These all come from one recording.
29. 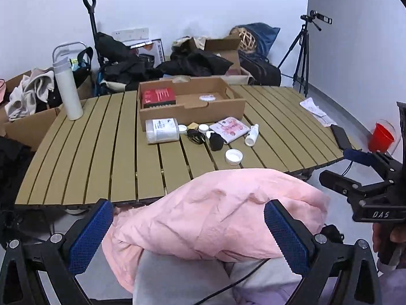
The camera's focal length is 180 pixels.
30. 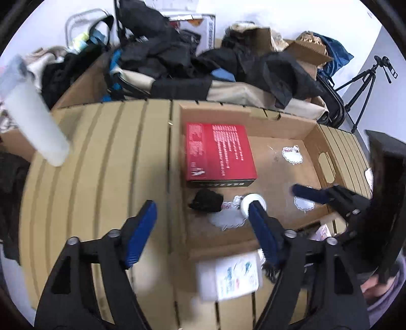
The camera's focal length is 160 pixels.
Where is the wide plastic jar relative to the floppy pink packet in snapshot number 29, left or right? left
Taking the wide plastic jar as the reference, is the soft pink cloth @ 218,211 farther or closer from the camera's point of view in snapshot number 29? closer
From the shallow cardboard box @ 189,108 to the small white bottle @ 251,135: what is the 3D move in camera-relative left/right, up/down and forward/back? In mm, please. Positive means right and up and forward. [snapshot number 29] +160, -74, -32
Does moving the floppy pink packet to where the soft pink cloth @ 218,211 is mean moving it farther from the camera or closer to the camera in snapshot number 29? closer
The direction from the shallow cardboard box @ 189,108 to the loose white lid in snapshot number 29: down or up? down
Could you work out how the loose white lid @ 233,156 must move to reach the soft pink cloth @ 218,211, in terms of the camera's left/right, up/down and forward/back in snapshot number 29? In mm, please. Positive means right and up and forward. -64, -64, -177
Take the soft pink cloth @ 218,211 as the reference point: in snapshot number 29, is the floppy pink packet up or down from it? up
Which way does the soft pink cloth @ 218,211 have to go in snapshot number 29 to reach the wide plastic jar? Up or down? up
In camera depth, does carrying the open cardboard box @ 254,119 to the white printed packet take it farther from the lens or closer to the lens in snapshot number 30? closer
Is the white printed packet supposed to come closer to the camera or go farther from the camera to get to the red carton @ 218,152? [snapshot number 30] farther
